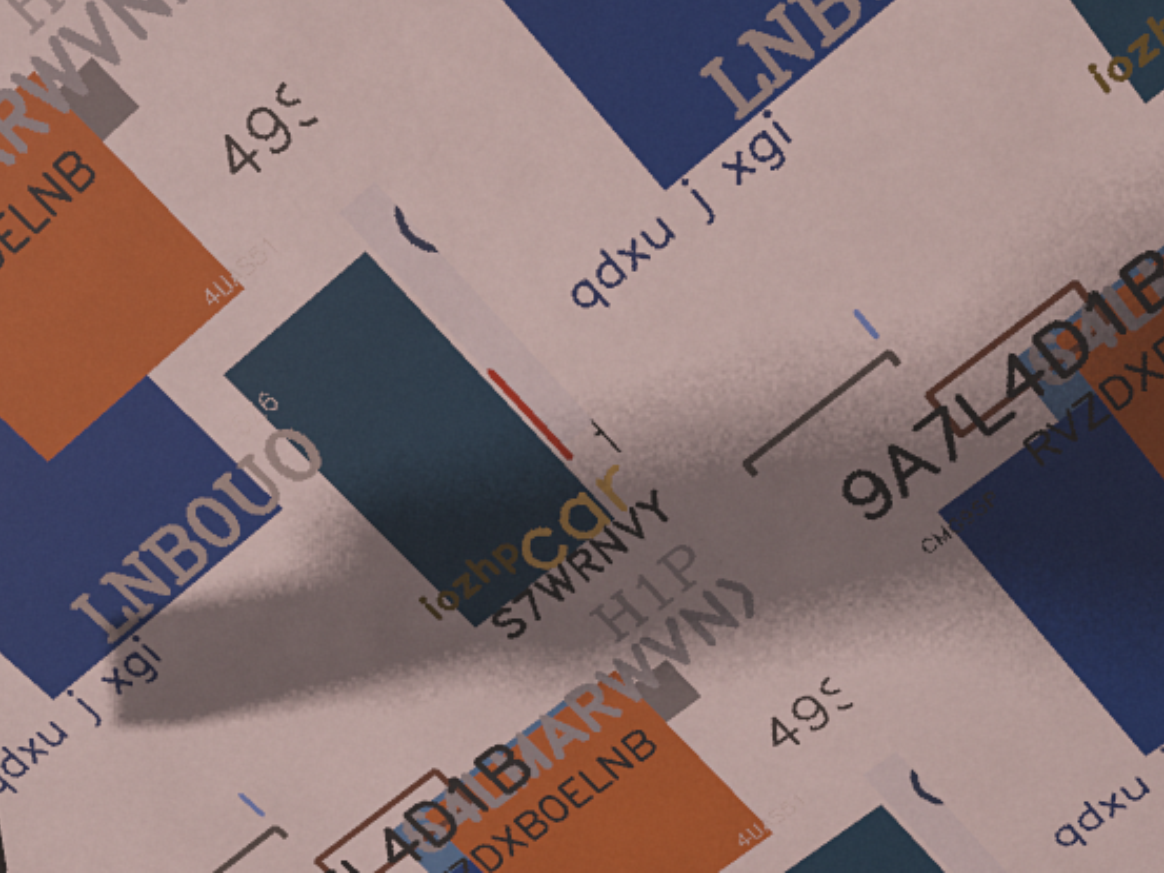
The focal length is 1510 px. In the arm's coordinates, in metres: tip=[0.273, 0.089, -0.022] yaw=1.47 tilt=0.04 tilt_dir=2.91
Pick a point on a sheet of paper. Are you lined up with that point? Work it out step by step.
Sheet of paper: pixel (512, 360)
Spot straight below the gripper: (619, 691)
Gap right in the image ≈ -0.009 m
Gap up in the image ≈ 0.032 m
Image right, in the arm's axes = (cos(yaw), sin(yaw)) = (cos(1.47), sin(1.47)) = (0.101, 0.995)
Image up, in the arm's axes = (-sin(yaw), cos(yaw)) = (-0.995, 0.101)
Move = gap right × image right + gap up × image up = -0.009 × (0.101, 0.995) + 0.032 × (-0.995, 0.101) = (-0.033, -0.006) m
Goal = tip + move = (0.273, 0.089) + (-0.033, -0.006) = (0.240, 0.083) m
Distance to move = √((-0.033)² + (-0.006)²) = 0.034 m
Lined up (within 0.02 m)? 0.034 ≥ 0.02, so no
